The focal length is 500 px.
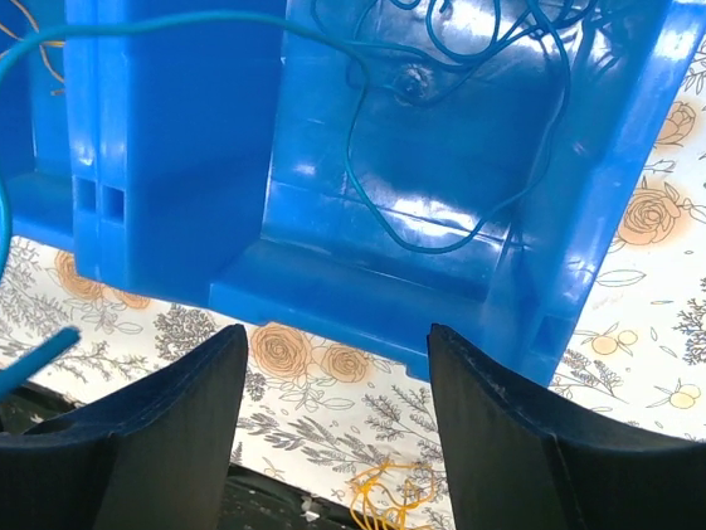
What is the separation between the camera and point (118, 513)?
6.3 centimetres

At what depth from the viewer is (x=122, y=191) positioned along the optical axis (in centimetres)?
15.7

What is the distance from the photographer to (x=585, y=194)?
4.76 inches

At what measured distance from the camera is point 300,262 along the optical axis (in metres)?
0.259

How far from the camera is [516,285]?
0.595ft

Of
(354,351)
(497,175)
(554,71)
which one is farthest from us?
(354,351)

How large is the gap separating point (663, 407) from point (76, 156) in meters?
0.286

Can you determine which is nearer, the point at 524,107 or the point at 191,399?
the point at 191,399

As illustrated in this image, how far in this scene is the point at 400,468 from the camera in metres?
0.312

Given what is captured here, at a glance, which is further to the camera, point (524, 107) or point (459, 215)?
point (459, 215)

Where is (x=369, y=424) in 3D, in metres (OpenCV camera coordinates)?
(0.010, 0.099, 0.306)

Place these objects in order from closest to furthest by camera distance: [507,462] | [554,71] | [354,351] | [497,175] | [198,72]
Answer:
[507,462], [198,72], [554,71], [497,175], [354,351]

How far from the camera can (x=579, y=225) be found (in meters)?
0.123

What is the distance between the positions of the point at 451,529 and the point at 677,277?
20.8 centimetres

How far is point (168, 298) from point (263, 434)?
0.557 ft

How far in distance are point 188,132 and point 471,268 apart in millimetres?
148

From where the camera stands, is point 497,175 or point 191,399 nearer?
point 191,399

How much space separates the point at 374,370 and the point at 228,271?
0.351ft

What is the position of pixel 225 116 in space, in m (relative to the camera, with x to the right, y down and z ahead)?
(-0.052, -0.060, 0.201)

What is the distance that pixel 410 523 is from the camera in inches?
12.88

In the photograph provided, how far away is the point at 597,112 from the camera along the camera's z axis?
0.442ft

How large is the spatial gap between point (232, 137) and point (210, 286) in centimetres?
6.9

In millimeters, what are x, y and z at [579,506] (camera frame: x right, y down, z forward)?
(26, 28, 56)
